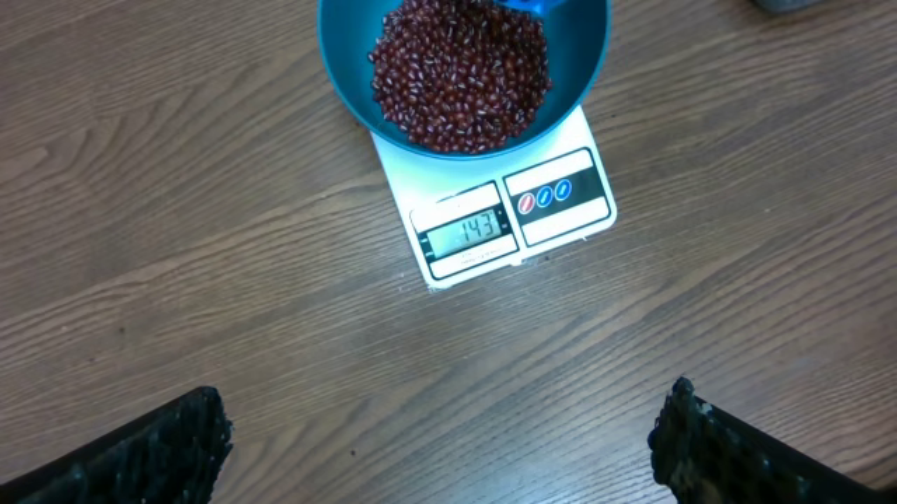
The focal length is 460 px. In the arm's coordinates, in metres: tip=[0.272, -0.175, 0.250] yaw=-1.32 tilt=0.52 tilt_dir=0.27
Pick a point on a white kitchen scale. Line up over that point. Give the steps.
White kitchen scale: pixel (496, 209)
Where the gripper would land: (451, 319)
Gap right in the picture: about 0.032 m
Gap up in the picture: about 0.083 m
Picture right, in the arm's axes = (cos(yaw), sin(yaw)) = (cos(-1.32), sin(-1.32)) = (0.248, -0.969)
Picture up, in the arm's axes = (-sin(yaw), cos(yaw)) = (0.969, 0.248)
Move = gap right * picture right + gap up * picture up = 0.032 * (0.248, -0.969) + 0.083 * (0.969, 0.248) = (0.088, -0.010) m
Goal = tip + move = (0.272, -0.175) + (0.088, -0.010) = (0.360, -0.185) m
Length of the move = sqrt(0.088^2 + (-0.010)^2) = 0.089 m
Already lined up (within 0.02 m)? 0.089 >= 0.02, so no
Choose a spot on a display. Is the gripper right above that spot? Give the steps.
Display: pixel (468, 231)
Where the gripper would land: (451, 319)
Gap right in the picture: about 0.012 m
Gap up in the picture: about 0.066 m
Picture right, in the arm's axes = (cos(yaw), sin(yaw)) = (cos(-1.32), sin(-1.32)) = (0.248, -0.969)
Picture up, in the arm's axes = (-sin(yaw), cos(yaw)) = (0.969, 0.248)
Move = gap right * picture right + gap up * picture up = 0.012 * (0.248, -0.969) + 0.066 * (0.969, 0.248) = (0.067, 0.005) m
Goal = tip + move = (0.272, -0.175) + (0.067, 0.005) = (0.339, -0.170) m
Length of the move = sqrt(0.067^2 + 0.005^2) = 0.067 m
Lined up (within 0.02 m)? 0.067 >= 0.02, so no
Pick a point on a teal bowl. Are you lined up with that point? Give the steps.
Teal bowl: pixel (344, 46)
Where the gripper would land: (451, 319)
Gap right in the picture: about -0.070 m
Gap up in the picture: about 0.176 m
Picture right, in the arm's axes = (cos(yaw), sin(yaw)) = (cos(-1.32), sin(-1.32)) = (0.248, -0.969)
Picture up, in the arm's axes = (-sin(yaw), cos(yaw)) = (0.969, 0.248)
Move = gap right * picture right + gap up * picture up = -0.070 * (0.248, -0.969) + 0.176 * (0.969, 0.248) = (0.153, 0.111) m
Goal = tip + move = (0.272, -0.175) + (0.153, 0.111) = (0.425, -0.064) m
Length of the move = sqrt(0.153^2 + 0.111^2) = 0.189 m
Lined up (within 0.02 m)? 0.189 >= 0.02, so no
